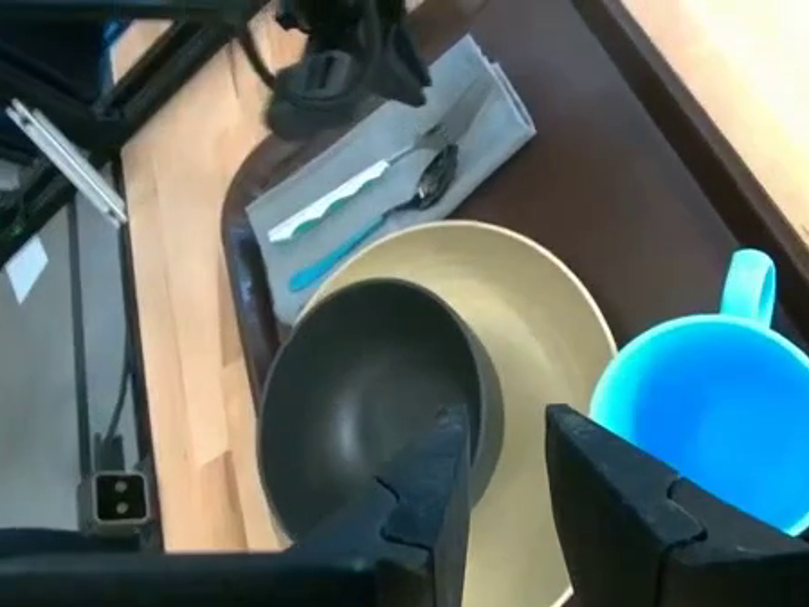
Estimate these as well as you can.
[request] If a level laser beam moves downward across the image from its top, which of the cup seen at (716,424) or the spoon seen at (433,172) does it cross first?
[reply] the spoon
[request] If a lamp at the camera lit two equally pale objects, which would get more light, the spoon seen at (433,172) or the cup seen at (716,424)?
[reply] the cup
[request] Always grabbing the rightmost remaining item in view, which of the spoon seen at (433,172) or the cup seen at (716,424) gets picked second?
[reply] the spoon
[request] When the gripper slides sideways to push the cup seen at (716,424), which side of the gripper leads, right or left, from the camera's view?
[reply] right
